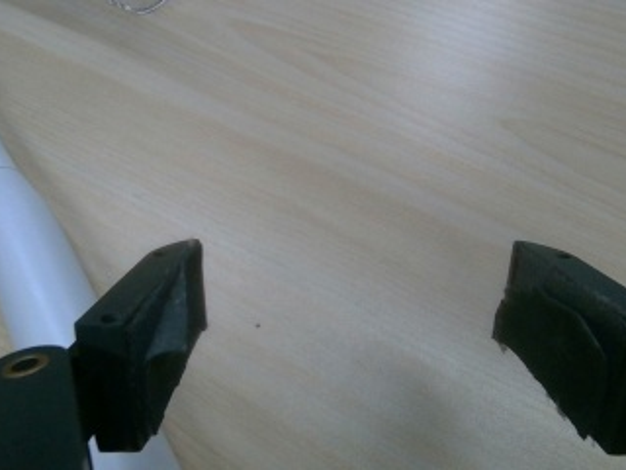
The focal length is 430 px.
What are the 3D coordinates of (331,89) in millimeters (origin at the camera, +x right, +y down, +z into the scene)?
(9, -71, 206)

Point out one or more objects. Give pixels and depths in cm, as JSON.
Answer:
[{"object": "toothbrush", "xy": [10, 243], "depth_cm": 14.6}]

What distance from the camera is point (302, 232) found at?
165 mm

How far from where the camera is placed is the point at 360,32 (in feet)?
0.76

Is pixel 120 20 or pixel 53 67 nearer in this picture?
pixel 53 67

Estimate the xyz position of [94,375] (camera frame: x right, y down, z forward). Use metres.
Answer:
(-0.034, 0.022, 0.065)

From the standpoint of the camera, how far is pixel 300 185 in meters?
0.18

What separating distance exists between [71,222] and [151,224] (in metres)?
0.03

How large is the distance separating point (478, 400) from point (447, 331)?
23 millimetres

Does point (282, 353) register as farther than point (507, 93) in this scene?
No

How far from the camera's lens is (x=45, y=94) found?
19.8 cm

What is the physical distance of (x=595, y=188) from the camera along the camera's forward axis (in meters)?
0.18

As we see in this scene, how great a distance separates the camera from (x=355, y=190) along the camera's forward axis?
0.18 metres

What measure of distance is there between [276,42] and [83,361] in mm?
200

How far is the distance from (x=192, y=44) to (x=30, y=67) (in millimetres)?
79

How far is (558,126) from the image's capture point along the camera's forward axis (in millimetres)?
199

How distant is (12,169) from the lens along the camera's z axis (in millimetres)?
172

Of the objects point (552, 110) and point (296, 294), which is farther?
point (552, 110)
